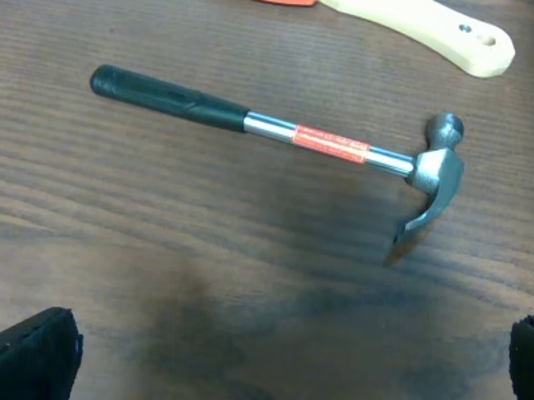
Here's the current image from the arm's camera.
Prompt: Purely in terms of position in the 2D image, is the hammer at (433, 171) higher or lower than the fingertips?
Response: higher

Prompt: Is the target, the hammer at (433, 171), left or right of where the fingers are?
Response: right

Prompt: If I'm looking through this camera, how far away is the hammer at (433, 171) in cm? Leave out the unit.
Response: 19.5

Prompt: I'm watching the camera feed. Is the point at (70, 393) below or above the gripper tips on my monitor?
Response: below

